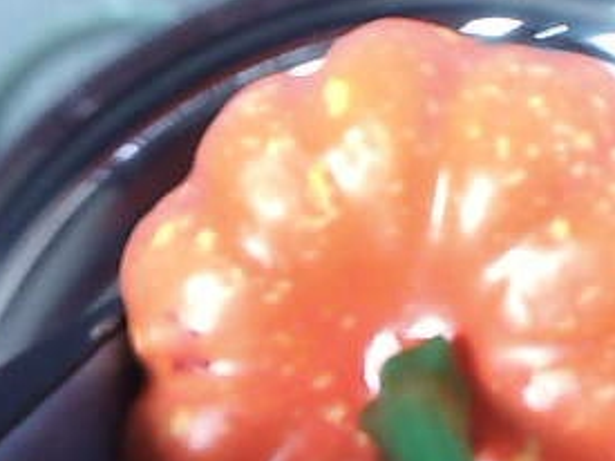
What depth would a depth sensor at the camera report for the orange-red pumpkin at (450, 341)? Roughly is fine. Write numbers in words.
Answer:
ten centimetres
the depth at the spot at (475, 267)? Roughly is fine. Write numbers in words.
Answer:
ten centimetres
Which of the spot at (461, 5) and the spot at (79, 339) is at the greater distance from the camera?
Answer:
the spot at (461, 5)
